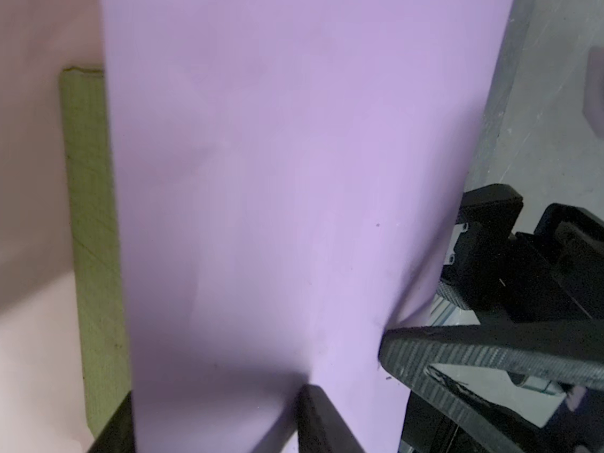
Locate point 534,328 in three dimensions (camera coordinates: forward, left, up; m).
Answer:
(0.134, -0.070, -0.029)

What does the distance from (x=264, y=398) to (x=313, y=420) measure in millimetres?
11

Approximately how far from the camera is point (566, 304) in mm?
182

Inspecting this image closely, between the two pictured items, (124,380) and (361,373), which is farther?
(361,373)

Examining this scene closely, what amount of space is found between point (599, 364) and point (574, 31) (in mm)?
573

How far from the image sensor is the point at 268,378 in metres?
0.084

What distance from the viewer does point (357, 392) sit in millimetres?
135

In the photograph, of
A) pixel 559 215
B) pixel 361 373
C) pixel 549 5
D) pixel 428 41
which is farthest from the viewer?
pixel 549 5

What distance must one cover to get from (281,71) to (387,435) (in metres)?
0.180

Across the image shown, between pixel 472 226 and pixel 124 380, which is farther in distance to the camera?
pixel 472 226

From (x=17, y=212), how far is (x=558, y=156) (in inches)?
26.64

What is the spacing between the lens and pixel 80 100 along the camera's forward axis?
0.278 ft

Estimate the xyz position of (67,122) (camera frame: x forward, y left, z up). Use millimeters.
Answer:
(90, 67, 28)

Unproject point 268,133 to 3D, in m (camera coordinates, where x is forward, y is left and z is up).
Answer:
(0.052, 0.005, 0.013)

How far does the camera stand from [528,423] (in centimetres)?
15.2

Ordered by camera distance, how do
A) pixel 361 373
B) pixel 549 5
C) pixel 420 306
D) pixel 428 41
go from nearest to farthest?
pixel 428 41 < pixel 361 373 < pixel 420 306 < pixel 549 5

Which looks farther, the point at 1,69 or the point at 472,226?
the point at 472,226

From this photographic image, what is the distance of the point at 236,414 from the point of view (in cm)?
7.8

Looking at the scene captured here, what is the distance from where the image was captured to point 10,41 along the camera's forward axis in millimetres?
76

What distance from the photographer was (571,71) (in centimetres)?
56.2

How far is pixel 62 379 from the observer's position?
0.383 feet

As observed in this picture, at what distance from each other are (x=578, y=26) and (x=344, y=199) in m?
0.627

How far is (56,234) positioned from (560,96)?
65.8 cm
